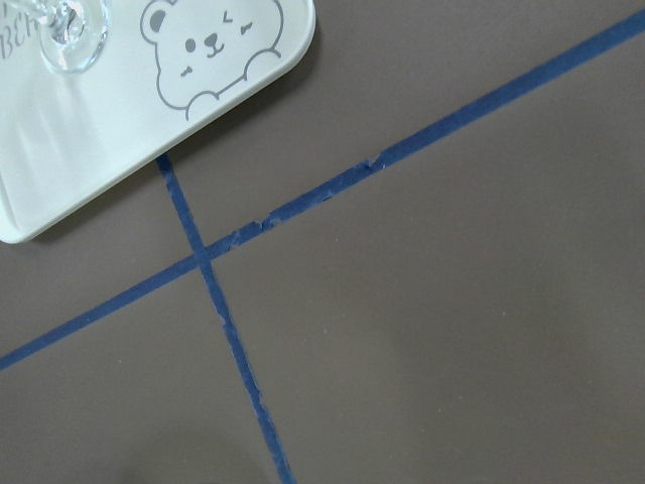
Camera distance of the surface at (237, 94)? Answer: 294 millimeters
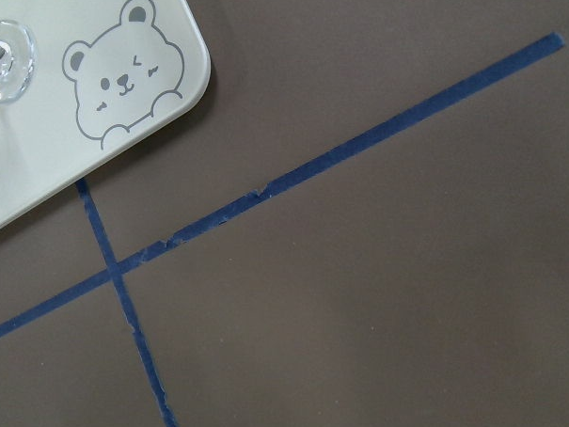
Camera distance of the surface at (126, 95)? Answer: 324 millimeters
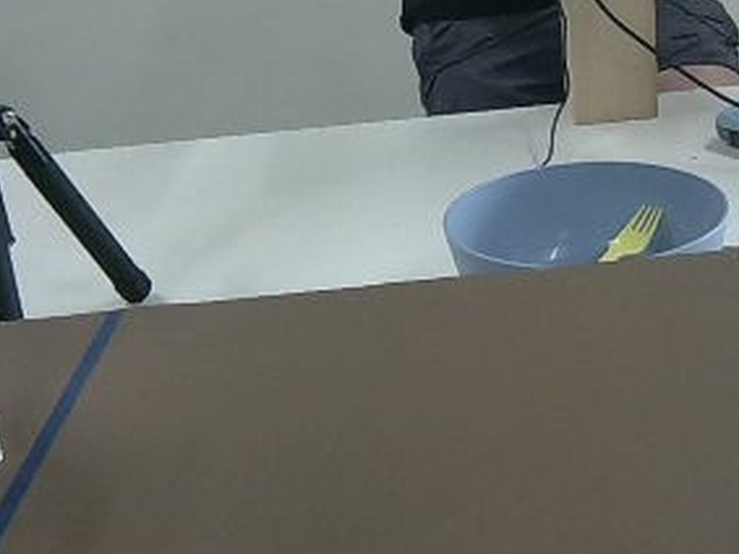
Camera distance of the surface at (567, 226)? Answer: 897 millimeters
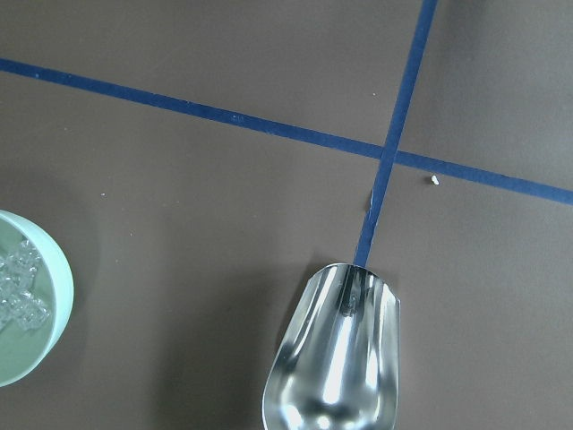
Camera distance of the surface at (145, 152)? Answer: 333 millimeters
